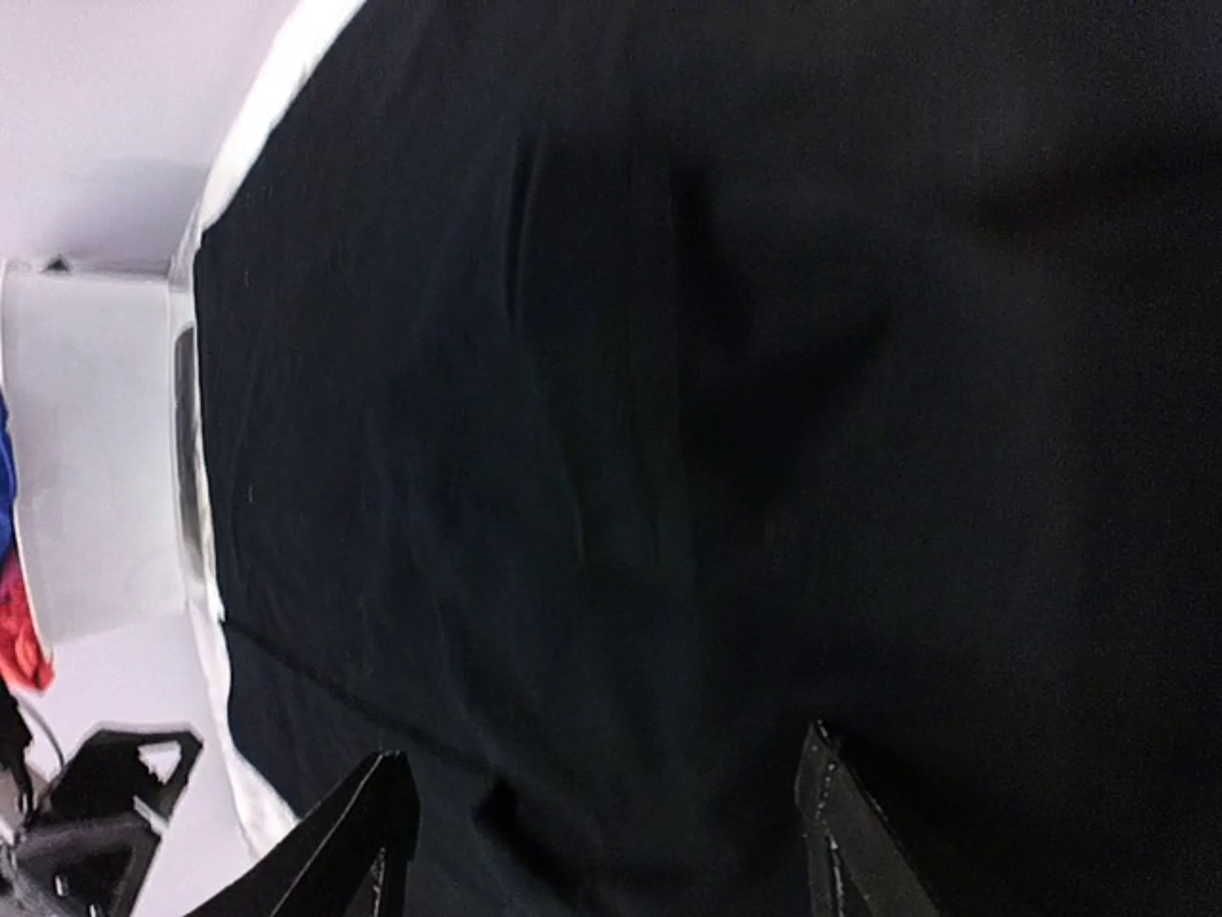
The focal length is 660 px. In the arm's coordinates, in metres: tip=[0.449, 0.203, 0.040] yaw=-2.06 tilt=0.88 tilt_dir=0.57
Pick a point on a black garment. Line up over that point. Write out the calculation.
Black garment: at (707, 377)
Where the gripper would land: (707, 730)
Offset right in the image ≈ -0.001 m
Offset up in the image ≈ 0.063 m
Image right, in the arm's axes = (cos(yaw), sin(yaw)) = (cos(-2.06), sin(-2.06)) = (-0.470, -0.883)
Image up, in the arm's axes = (-sin(yaw), cos(yaw)) = (0.883, -0.470)
Move = offset right × image right + offset up × image up = -0.001 × (-0.470, -0.883) + 0.063 × (0.883, -0.470) = (0.056, -0.029) m
Target = tip + move = (0.449, 0.203) + (0.056, -0.029) = (0.505, 0.174) m
Length of the move = √(0.056² + (-0.029)²) = 0.063 m
Lined up before the move (within 0.02 m)? 0.063 ≥ 0.02, so no
